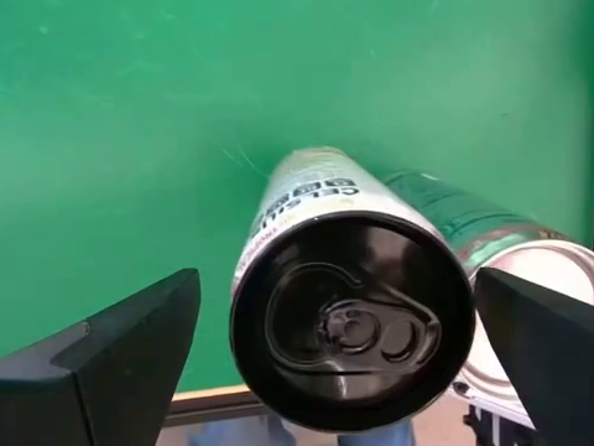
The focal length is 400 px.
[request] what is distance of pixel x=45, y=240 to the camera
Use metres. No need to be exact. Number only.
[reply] 0.26
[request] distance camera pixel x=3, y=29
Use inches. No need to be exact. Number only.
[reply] 9
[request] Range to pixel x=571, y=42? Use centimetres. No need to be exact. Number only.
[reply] 23
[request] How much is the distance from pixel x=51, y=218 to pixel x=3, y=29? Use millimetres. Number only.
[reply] 107
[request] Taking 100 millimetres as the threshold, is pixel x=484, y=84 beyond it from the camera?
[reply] Yes
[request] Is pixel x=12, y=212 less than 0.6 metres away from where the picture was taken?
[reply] Yes
